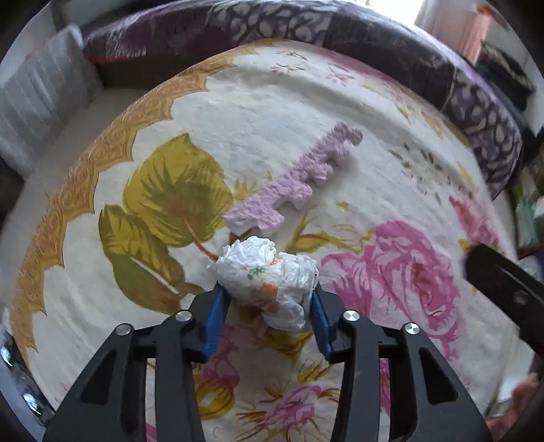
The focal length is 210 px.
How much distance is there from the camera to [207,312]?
0.08 metres

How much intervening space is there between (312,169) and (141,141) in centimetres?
16.7

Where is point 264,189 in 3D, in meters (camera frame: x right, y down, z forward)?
(-0.002, -0.023, 0.137)

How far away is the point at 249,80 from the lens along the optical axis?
209 millimetres

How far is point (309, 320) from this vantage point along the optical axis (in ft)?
0.34

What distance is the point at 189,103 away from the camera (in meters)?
0.19

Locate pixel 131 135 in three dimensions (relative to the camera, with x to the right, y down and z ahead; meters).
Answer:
(-0.146, -0.096, 0.174)

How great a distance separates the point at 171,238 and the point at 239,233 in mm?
50

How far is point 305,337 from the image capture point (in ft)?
0.38

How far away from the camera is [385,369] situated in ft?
0.34

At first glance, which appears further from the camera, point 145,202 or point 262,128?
point 262,128

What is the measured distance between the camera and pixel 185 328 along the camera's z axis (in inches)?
2.77

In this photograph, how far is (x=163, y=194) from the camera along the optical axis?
148mm

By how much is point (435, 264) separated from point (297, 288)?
0.438 ft

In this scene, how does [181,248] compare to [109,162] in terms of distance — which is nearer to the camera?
[181,248]

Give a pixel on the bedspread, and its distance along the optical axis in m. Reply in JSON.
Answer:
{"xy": [306, 102], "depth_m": 0.194}

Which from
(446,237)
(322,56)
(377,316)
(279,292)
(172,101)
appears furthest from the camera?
(322,56)
